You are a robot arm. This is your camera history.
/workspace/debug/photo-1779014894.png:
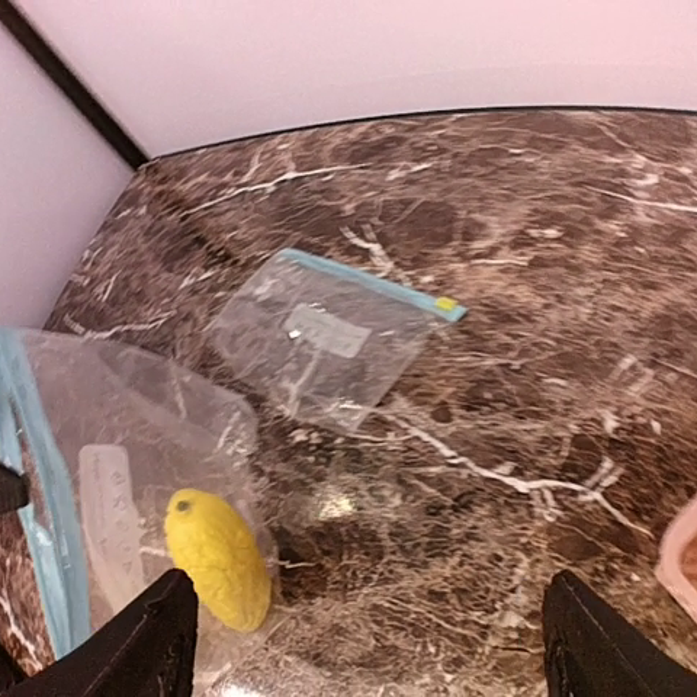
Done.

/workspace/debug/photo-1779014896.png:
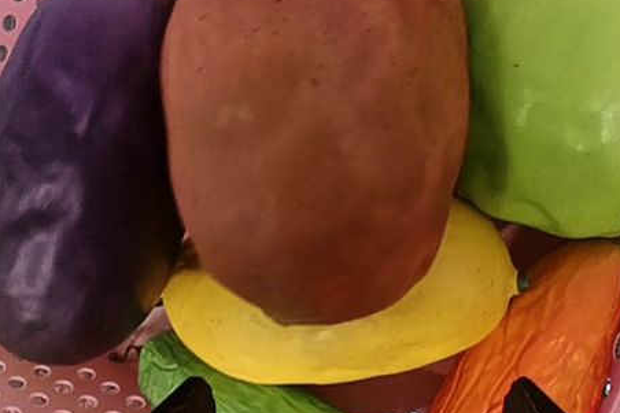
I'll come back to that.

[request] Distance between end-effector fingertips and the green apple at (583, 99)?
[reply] 82 mm.
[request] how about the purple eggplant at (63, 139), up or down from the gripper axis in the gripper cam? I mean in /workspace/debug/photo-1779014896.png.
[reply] Up.
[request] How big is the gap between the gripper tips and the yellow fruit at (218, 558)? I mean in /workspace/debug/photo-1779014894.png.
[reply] 189 mm.
